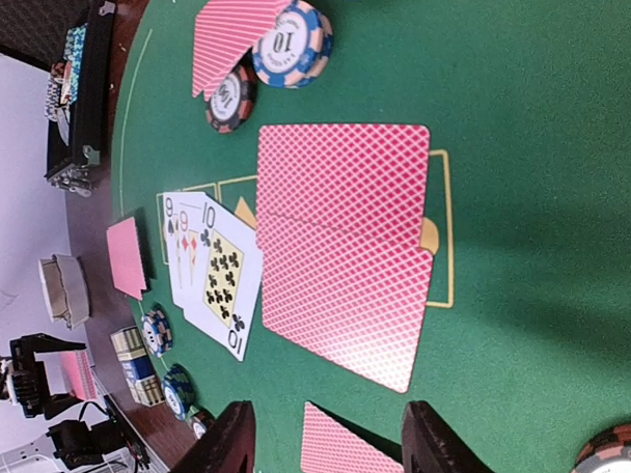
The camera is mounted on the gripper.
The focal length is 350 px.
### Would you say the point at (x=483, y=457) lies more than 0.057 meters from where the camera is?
Yes.

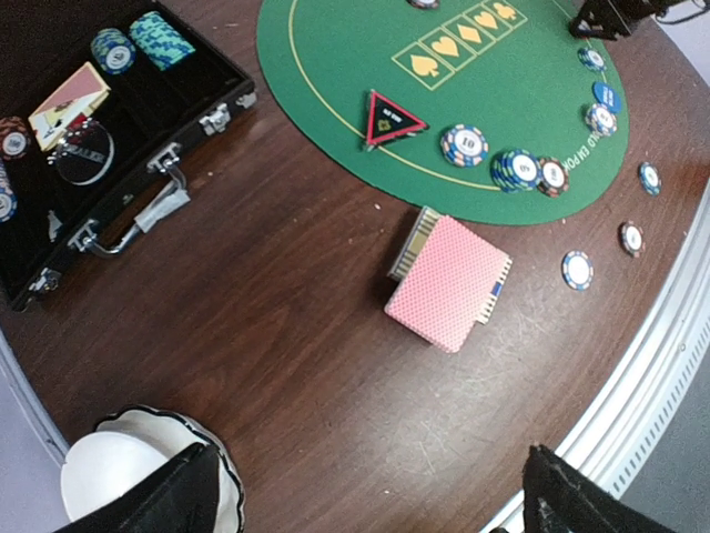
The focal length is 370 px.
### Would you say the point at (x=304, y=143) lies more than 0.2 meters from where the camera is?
Yes.

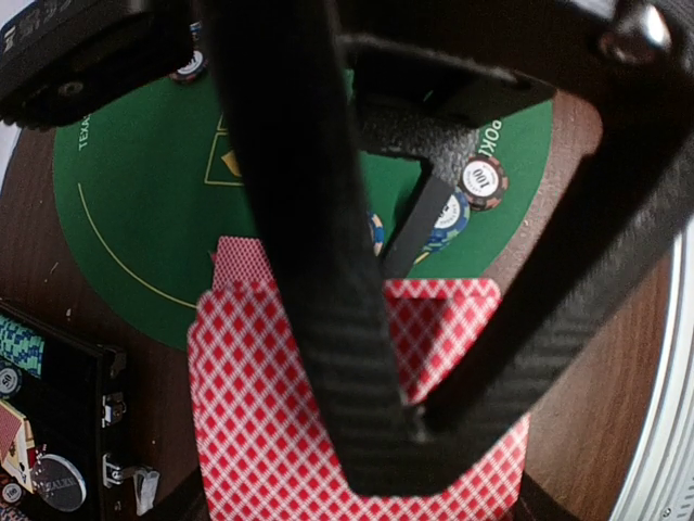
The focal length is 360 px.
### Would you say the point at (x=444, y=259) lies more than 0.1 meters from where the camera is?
Yes.

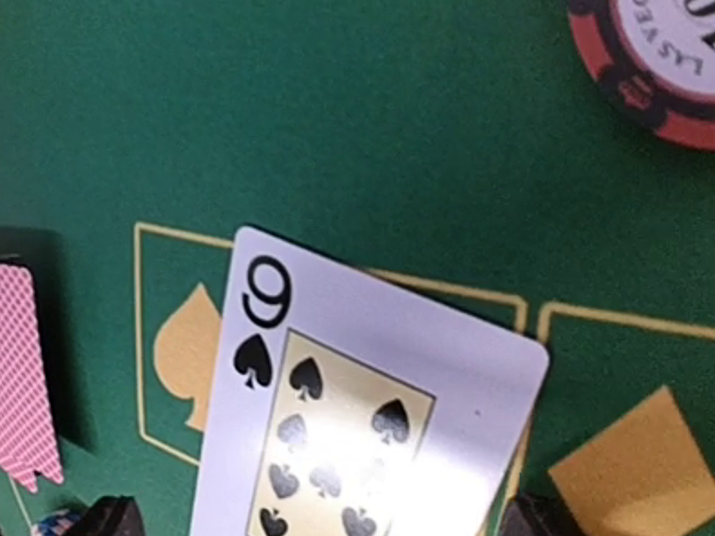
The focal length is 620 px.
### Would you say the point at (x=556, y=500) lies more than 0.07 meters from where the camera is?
Yes.

